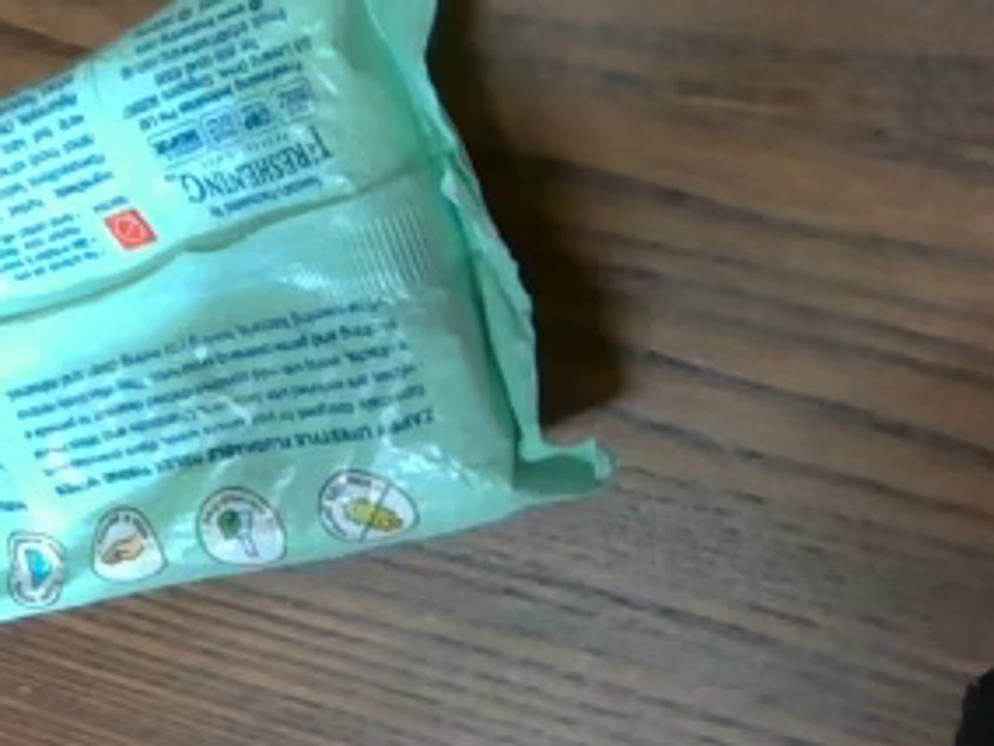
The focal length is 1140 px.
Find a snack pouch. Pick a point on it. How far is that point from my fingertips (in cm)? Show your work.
Where the fingertips would meet: pixel (415, 720), depth ≈ 9.5 cm
Snack pouch: pixel (134, 302), depth ≈ 14.4 cm
Ahead = object depth − fingertip depth = 14.4 − 9.5 = 4.9 cm
Right of the fingertips ≈ -3.6 cm
Down from the fingertips ≈ -3.5 cm
Total distance = √(ahead² + right² + down²) = √(4.9² + (-3.6)² + (-3.5)²) = 7.0 cm
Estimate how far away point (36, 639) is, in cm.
20.1
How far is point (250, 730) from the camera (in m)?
0.195
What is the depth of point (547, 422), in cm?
16.0
